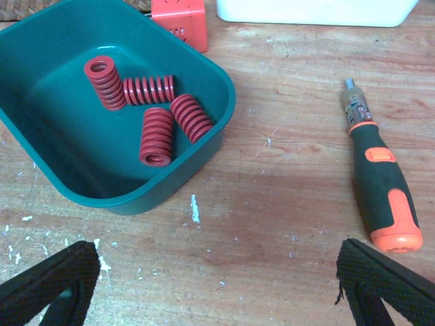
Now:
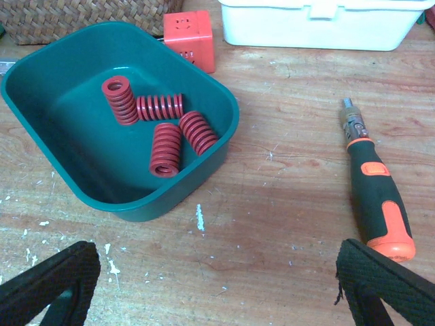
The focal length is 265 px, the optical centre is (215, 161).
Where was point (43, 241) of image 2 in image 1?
[27, 237]
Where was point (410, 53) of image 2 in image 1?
[415, 30]
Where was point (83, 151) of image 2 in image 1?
[67, 139]
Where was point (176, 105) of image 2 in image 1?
[166, 88]
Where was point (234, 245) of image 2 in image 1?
[232, 237]
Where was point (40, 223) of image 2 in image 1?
[23, 218]
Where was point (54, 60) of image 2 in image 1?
[29, 38]
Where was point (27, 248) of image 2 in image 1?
[9, 245]
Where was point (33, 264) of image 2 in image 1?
[19, 262]
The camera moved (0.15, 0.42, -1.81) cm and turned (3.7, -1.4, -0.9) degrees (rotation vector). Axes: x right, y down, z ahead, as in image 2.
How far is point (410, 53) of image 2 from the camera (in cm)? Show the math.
Same point in image 1: (415, 30)
Lens distortion: small
With the camera's turn undone = (415, 30) rotated by (-3.7, 1.4, 0.9) degrees = (421, 52)
Parallax in x = 421 − 410 = 11 px
Pixels from centre = 421 − 215 = 206 px
Depth = (focal length × move right − pixels from centre × move ahead) / parallax = (265 × 0.15 − 206 × (-1.81)) / 11 = (39.75 − (-372.86)) / 11 = 412.61 / 11 = 37.5 cm
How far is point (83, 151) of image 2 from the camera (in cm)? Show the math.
Same point in image 1: (67, 139)
Lens distortion: small
With the camera's turn undone = (67, 139) rotated by (-3.7, 1.4, 0.9) degrees = (76, 154)
Parallax in x = 76 − 83 = -7 px, too small to triangulate
Depth ≈ 30.0 cm
